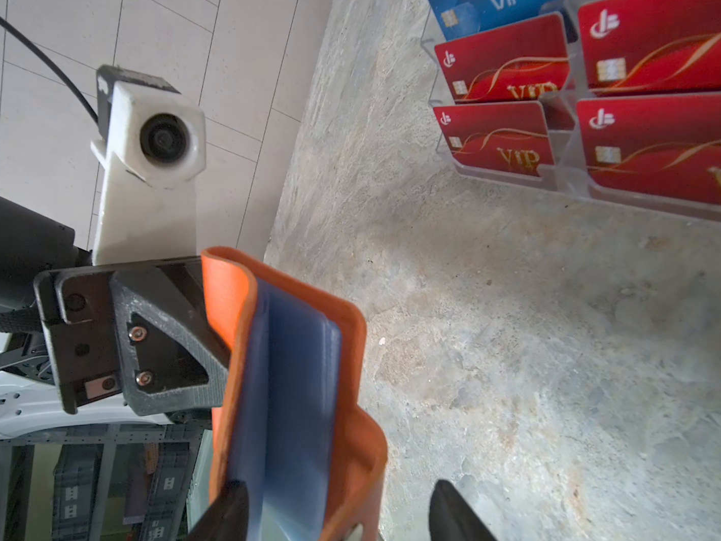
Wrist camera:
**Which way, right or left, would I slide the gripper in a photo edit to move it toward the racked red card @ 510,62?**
Right.

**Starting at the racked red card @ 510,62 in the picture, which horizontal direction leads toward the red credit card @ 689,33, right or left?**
Right.

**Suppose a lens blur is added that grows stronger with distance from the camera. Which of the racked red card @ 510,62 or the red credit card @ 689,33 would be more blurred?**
The racked red card.

